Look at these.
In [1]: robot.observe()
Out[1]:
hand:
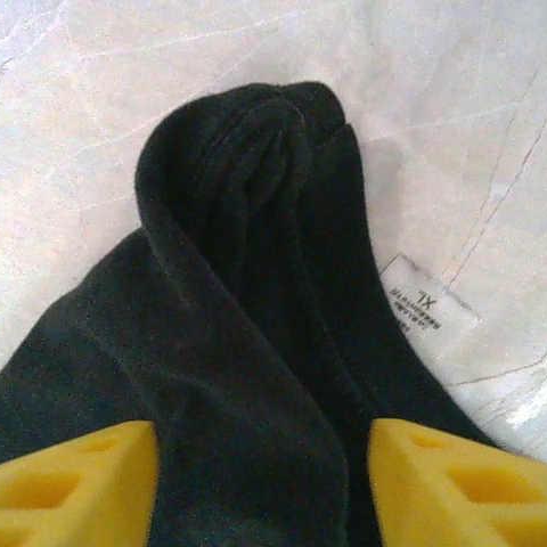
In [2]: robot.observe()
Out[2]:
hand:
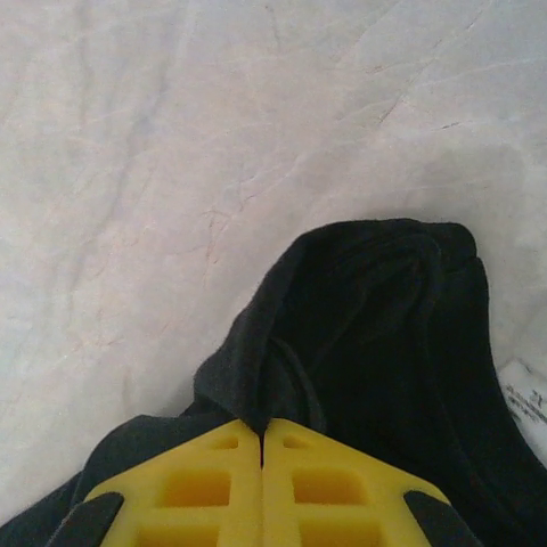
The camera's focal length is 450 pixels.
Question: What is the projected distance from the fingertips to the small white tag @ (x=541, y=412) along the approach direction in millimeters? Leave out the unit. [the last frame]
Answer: 48

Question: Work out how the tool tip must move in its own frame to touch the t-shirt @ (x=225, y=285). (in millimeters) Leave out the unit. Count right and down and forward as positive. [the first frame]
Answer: -10, -14, 43

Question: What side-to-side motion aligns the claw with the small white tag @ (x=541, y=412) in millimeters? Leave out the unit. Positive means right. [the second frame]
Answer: 96

